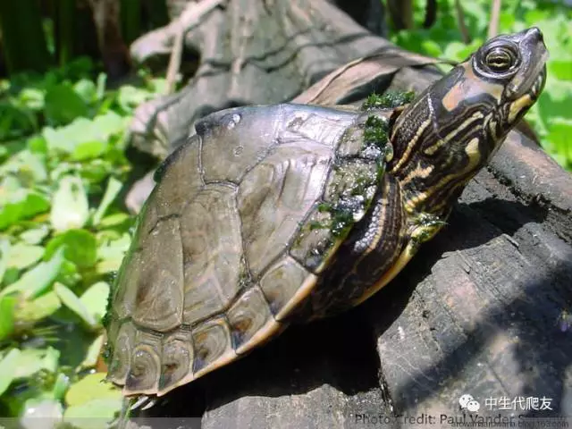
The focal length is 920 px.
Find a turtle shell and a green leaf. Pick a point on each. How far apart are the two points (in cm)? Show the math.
Turtle shell: at (236, 236), depth ~ 40.8 cm
Green leaf: at (91, 390), depth ~ 49.1 cm
Difference in the image plane ~ 11.7 cm
Depth difference = 49.1 - 40.8 = 8.3 cm
Straight-line distance = sqrt(difference in the image plane**2 + depth difference**2) = sqrt(11.7**2 + 8.3**2) = 14.3 cm
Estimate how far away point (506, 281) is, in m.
0.371
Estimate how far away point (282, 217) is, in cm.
40.0
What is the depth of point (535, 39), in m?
0.392
